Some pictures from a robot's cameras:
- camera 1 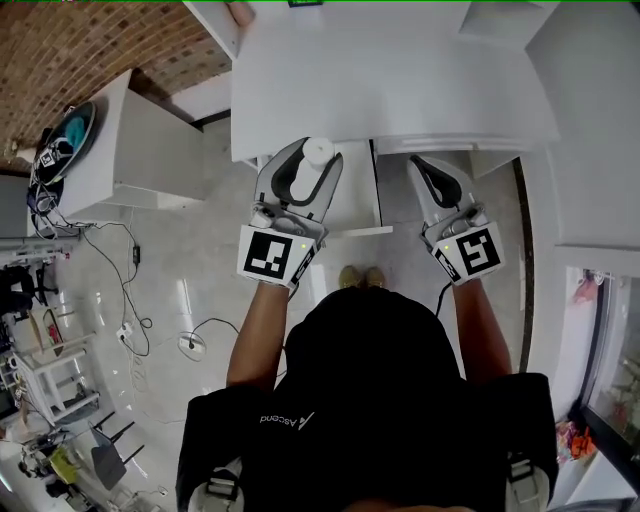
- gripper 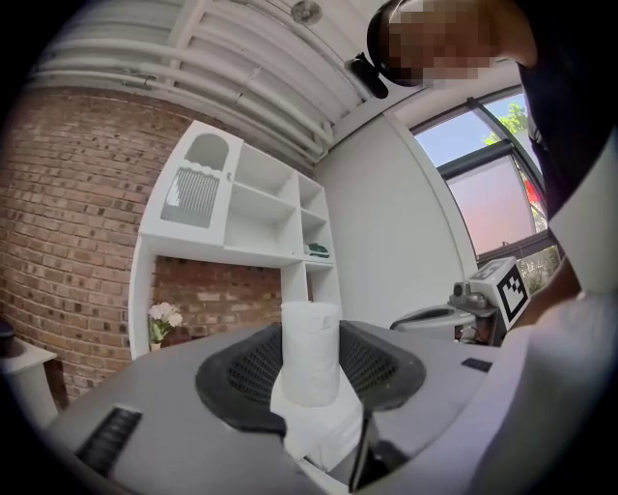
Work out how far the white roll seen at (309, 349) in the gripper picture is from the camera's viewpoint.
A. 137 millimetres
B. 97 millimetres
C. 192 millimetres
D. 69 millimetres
B.
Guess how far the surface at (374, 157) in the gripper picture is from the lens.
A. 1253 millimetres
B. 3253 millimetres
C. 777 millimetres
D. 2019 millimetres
A.
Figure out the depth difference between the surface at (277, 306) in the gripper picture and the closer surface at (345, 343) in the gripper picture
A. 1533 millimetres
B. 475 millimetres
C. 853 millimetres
C.
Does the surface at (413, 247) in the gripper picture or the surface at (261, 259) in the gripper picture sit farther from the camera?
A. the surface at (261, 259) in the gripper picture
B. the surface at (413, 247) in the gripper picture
B.
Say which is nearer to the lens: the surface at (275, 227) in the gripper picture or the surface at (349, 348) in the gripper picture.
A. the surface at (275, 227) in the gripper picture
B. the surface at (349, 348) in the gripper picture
B.
